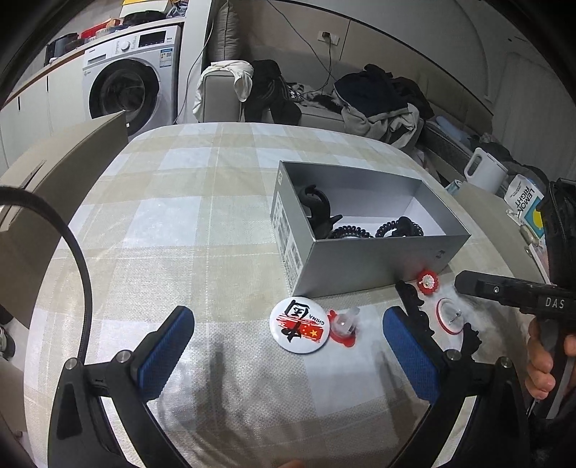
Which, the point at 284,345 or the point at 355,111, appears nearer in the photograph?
the point at 284,345

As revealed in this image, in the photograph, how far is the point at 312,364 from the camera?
13.3 cm

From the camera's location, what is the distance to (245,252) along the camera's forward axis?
19.0cm

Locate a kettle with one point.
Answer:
(484, 175)

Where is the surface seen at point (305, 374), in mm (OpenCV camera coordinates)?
(12, 84, 127)

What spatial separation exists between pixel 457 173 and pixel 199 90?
1970 millimetres

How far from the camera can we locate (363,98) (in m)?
1.03

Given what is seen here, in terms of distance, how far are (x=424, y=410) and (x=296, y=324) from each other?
12.8 centimetres

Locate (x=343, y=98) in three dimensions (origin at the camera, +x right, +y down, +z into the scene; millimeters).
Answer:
(325, -866, 1063)

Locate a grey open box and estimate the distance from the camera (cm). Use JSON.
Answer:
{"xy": [378, 266], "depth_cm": 15.7}

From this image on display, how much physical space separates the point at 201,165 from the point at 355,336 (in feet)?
0.92

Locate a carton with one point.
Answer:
(524, 203)

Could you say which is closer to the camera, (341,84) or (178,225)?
(178,225)

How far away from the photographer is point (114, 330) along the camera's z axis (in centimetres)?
11.5

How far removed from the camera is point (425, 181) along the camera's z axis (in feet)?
1.35

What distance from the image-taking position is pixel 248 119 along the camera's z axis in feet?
2.99

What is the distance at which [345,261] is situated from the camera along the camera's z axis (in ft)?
0.46

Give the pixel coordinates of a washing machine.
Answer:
[122,89]

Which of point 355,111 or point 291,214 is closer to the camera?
point 291,214

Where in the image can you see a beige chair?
[53,187]

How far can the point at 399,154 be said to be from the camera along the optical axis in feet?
1.68

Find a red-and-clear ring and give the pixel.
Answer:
(343, 325)

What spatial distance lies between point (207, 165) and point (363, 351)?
29.0cm
